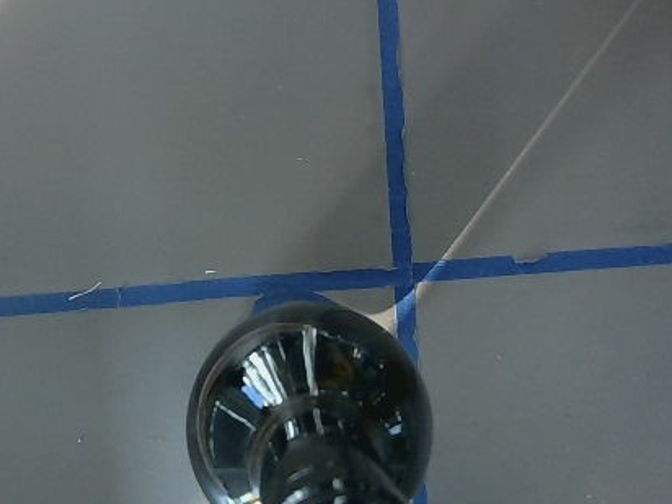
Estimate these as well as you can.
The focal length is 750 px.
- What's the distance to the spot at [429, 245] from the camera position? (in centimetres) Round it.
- 38 centimetres.
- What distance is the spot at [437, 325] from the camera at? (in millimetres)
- 380 millimetres.
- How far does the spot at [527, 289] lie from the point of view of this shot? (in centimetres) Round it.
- 38 centimetres.
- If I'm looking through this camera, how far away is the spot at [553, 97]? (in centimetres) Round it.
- 38 centimetres.
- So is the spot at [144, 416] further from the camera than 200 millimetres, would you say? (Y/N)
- Y.
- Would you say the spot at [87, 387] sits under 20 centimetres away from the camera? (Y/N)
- N.
